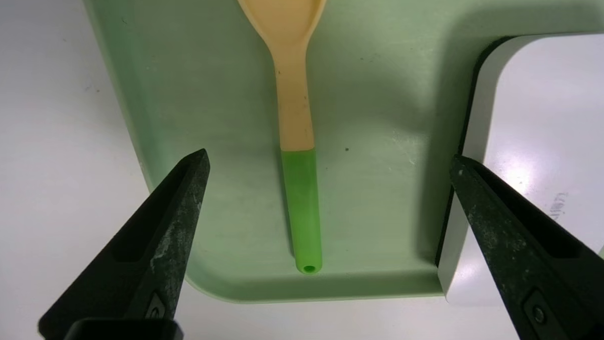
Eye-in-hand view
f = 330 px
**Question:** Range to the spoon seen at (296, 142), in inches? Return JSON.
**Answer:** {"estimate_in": 5.1}

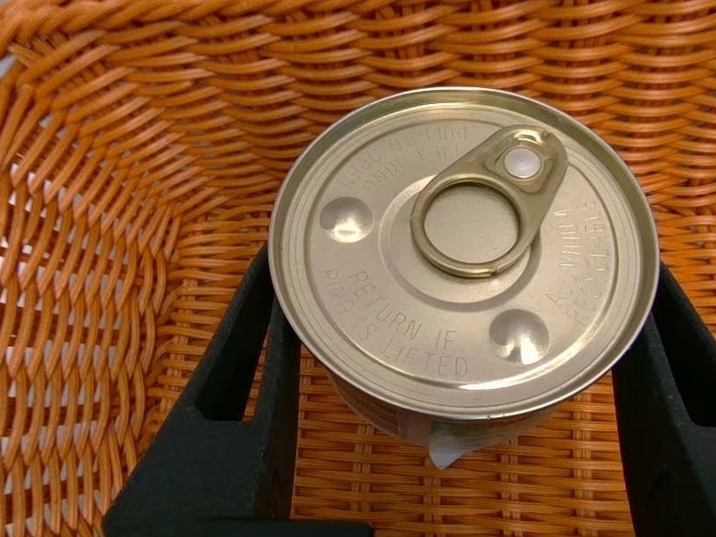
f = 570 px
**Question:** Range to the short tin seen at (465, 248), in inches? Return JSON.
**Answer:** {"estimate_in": 3.7}

